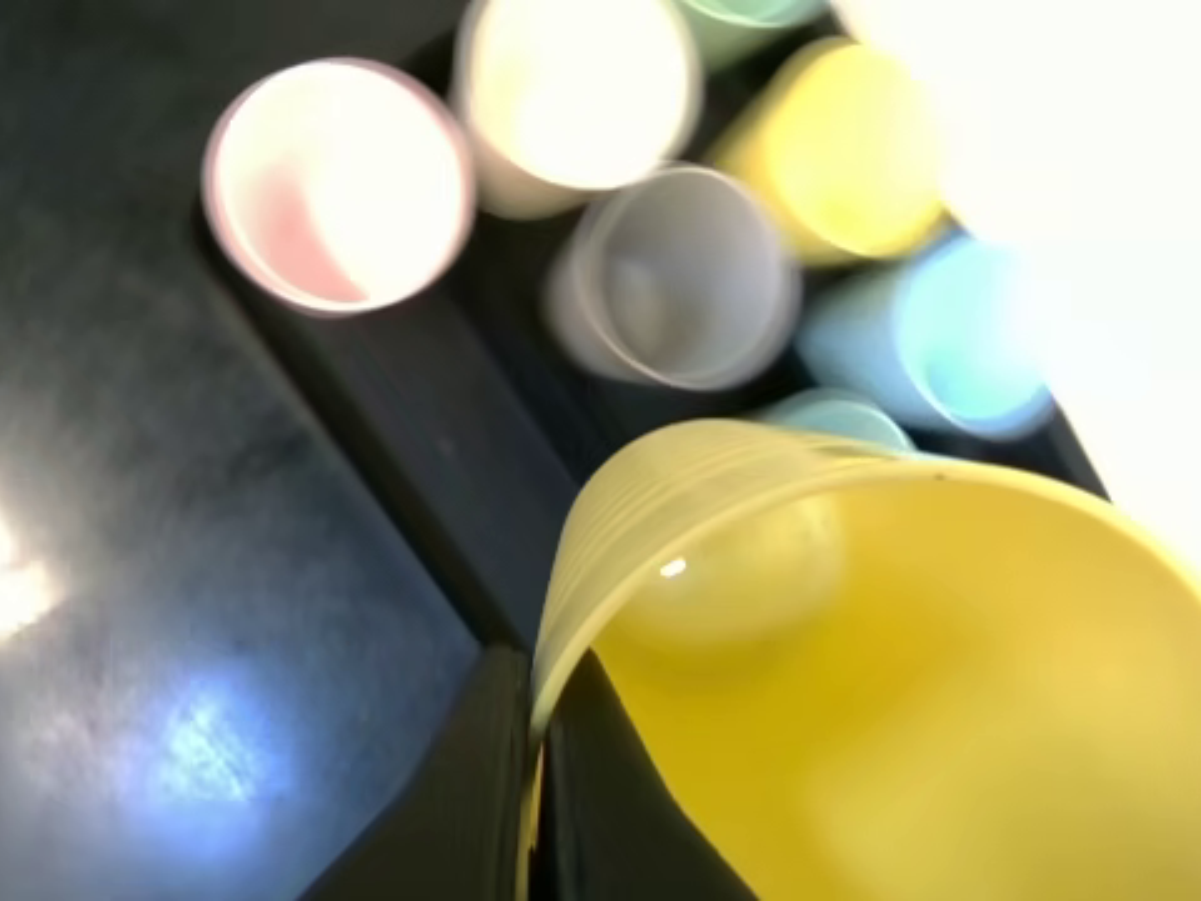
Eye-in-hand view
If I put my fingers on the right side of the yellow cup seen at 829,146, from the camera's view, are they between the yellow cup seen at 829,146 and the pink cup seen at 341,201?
No
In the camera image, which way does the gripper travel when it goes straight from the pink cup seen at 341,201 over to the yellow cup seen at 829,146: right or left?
Right
